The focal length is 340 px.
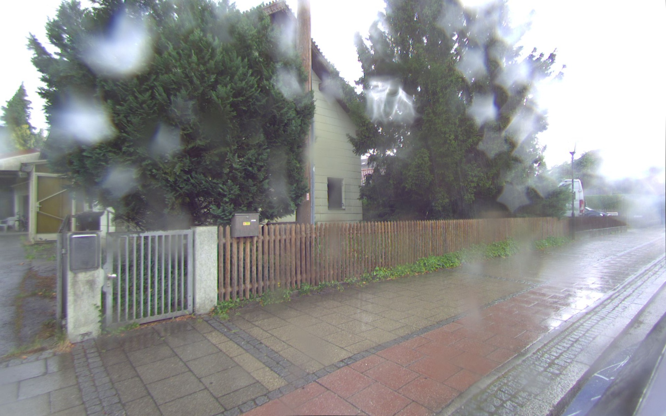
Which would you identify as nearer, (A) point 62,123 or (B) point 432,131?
(A) point 62,123

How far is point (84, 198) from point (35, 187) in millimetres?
6895

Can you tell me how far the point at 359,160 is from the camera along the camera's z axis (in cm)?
1371

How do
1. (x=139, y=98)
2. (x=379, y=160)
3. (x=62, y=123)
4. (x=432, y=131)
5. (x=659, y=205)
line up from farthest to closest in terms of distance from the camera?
1. (x=659, y=205)
2. (x=379, y=160)
3. (x=432, y=131)
4. (x=62, y=123)
5. (x=139, y=98)

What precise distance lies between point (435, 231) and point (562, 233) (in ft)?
30.2

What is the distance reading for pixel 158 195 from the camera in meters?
4.65

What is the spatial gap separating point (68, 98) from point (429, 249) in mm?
6886

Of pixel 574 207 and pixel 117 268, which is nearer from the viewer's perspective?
pixel 117 268

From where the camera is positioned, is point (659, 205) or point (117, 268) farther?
point (659, 205)

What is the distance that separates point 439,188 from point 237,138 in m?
6.05

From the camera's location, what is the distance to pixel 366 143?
1076cm

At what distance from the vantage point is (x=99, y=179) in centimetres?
421

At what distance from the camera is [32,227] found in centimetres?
1032

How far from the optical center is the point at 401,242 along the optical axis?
866 centimetres

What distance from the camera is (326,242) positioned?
5.79 meters

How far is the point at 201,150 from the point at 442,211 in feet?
27.6

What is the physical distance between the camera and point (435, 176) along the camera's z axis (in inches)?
376

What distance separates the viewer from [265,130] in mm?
4942

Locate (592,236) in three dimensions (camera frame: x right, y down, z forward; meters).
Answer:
(12.60, 1.48, 16.40)

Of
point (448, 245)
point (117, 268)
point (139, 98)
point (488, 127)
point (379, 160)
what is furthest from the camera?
point (379, 160)

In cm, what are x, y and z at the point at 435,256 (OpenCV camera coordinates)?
(243, 115, 785)

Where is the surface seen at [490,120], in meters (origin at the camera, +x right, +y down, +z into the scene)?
(4.58, -2.27, 9.74)

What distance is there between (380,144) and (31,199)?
34.7 feet
